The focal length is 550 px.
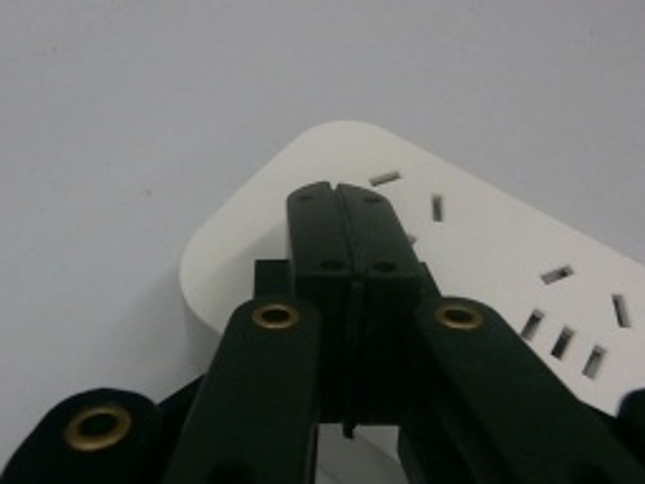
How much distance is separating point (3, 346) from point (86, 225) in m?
0.039

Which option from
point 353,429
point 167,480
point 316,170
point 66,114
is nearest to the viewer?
point 167,480

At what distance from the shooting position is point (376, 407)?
3.29 inches

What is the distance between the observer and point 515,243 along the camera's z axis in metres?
0.119

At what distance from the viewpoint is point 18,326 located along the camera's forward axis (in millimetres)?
129

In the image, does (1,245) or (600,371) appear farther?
(1,245)

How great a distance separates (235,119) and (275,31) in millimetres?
51

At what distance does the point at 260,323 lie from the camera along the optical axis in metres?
0.073

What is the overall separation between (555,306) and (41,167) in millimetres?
144

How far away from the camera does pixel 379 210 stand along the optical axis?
9.9cm

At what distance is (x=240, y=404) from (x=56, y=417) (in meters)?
0.021

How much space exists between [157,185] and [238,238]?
58 millimetres

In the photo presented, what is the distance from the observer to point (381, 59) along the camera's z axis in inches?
8.02

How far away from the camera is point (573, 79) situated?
0.678 ft

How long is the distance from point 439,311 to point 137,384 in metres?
0.079

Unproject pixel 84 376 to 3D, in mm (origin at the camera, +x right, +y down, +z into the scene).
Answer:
(-56, 32, 124)

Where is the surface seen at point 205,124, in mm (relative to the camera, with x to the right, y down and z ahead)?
(-38, -38, 176)

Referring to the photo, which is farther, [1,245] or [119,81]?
[119,81]

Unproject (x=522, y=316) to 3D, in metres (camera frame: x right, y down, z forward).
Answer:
(0.039, 0.015, 0.108)

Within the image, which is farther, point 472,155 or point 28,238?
point 472,155

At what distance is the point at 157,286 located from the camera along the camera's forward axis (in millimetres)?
139

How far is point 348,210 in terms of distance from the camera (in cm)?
9.8

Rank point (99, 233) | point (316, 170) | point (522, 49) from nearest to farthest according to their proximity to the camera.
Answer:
point (316, 170), point (99, 233), point (522, 49)
